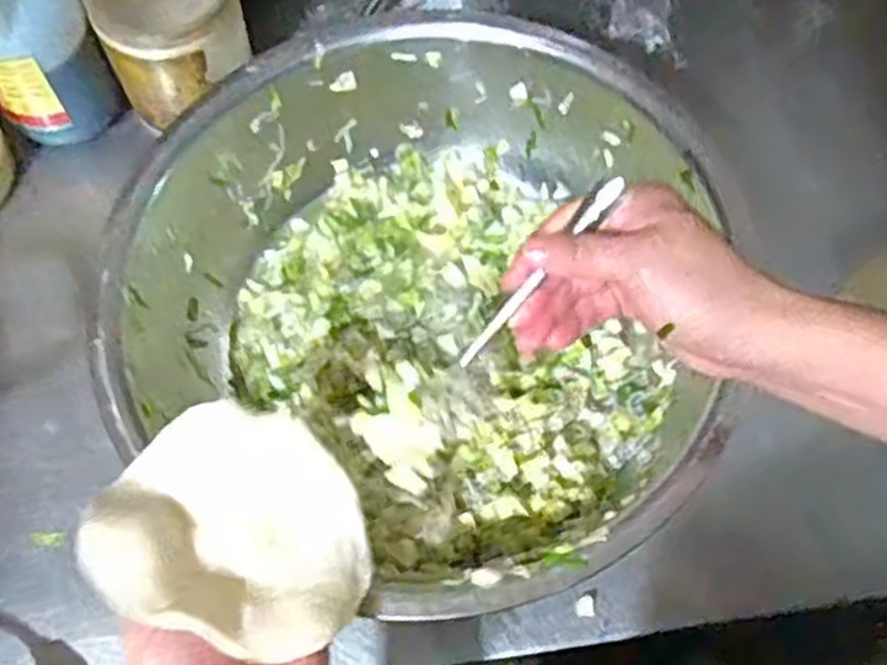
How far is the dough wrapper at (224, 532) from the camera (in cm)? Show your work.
Opposite edges: (75, 536), (368, 536)
Actual size ≈ 13.2 cm
Apparent size = 368 − 75 = 293 px
Focal length ≈ 890 px
Depth = focal length × actual size / apparent size = 890 × 13.2 / 293 = 40.1 cm
